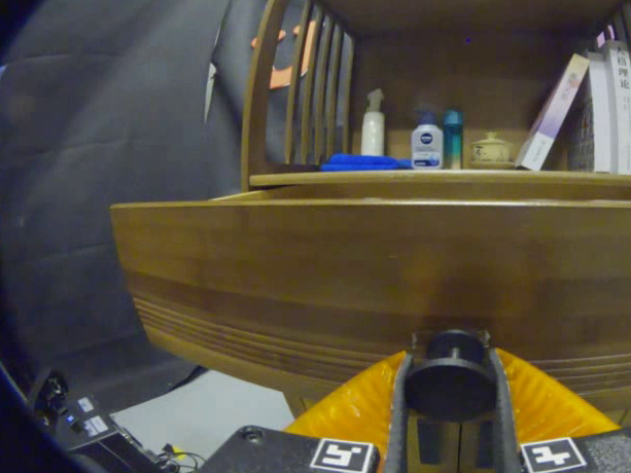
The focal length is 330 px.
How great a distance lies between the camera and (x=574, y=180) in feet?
0.79

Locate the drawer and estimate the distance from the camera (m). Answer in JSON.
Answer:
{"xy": [467, 281], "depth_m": 0.130}

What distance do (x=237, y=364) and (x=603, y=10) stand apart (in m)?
0.74

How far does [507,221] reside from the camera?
0.12 meters

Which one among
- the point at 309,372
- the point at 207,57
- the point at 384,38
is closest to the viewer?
the point at 309,372

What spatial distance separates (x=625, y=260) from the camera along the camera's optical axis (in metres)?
0.10

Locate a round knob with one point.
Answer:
(449, 384)

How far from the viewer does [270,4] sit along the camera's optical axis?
1.194 feet

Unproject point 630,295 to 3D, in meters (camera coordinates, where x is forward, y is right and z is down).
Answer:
(0.096, 0.136, 0.035)

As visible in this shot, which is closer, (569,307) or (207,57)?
(569,307)

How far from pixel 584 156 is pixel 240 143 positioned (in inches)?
42.00

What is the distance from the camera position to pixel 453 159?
578 mm

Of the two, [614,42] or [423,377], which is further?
[614,42]

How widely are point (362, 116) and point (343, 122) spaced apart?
0.06 metres

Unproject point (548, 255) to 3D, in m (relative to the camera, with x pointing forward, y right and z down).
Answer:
(0.112, 0.094, 0.010)

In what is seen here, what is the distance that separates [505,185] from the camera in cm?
28.8

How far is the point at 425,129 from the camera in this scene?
0.57 metres

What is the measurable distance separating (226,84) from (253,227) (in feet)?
3.85

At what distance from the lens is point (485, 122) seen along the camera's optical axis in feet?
1.80
